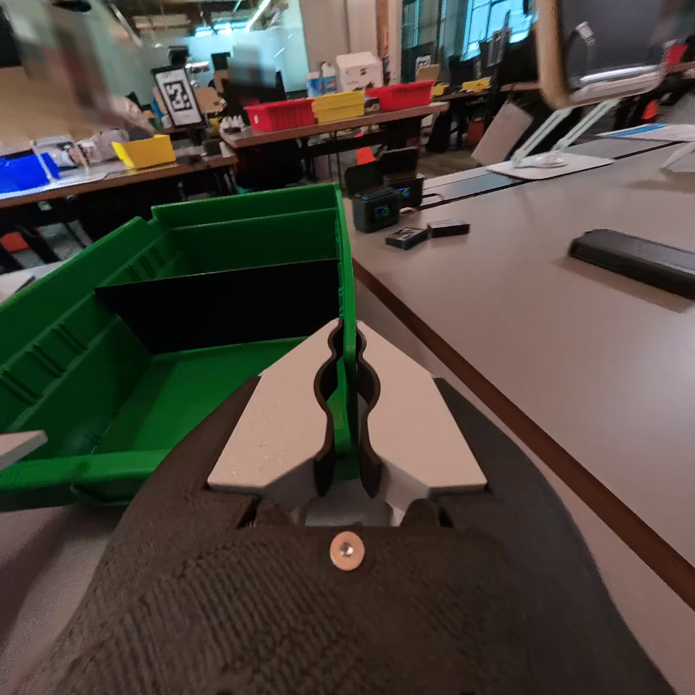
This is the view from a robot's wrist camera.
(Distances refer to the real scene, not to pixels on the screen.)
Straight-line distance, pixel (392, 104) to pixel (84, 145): 167.3 centimetres.
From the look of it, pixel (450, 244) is 42.2 centimetres from the camera.
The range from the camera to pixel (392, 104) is 162.8 centimetres.
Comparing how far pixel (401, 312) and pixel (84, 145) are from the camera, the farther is pixel (84, 145).
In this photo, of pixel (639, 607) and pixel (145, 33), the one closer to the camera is pixel (639, 607).
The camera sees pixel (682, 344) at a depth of 23.5 centimetres.
